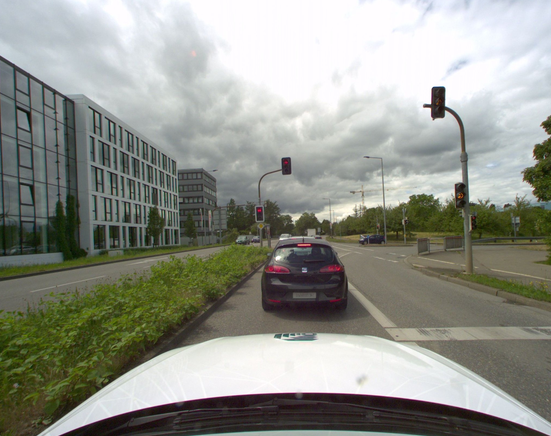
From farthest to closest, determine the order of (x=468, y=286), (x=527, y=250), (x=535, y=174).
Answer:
(x=535, y=174) > (x=527, y=250) > (x=468, y=286)

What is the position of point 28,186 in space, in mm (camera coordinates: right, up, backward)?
(-23634, 2896, -27151)

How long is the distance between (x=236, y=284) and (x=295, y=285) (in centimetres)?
320

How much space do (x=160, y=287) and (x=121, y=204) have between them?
37316mm

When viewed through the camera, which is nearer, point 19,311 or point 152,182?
point 19,311

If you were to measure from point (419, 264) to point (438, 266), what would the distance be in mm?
1015

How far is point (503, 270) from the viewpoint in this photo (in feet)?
30.1

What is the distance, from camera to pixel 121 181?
3929 cm

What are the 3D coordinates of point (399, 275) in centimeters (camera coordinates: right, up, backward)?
(446, -206, -904)

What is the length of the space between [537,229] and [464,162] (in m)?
7.34

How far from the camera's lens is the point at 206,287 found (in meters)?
5.52

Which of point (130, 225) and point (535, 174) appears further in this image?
point (130, 225)

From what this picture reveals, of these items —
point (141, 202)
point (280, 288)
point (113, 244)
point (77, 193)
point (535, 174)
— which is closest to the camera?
point (280, 288)

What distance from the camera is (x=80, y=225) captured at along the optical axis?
32113 mm

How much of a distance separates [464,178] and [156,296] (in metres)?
9.66

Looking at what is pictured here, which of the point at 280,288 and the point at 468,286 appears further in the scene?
the point at 468,286

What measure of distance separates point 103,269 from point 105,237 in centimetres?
2436

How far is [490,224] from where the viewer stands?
3823cm

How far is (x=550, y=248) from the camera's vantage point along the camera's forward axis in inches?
449

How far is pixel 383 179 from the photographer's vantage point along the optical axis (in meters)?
30.6

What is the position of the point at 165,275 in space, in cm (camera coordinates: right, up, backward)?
(-299, -156, -733)

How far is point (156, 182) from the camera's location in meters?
48.8

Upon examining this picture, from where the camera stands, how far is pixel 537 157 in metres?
19.7
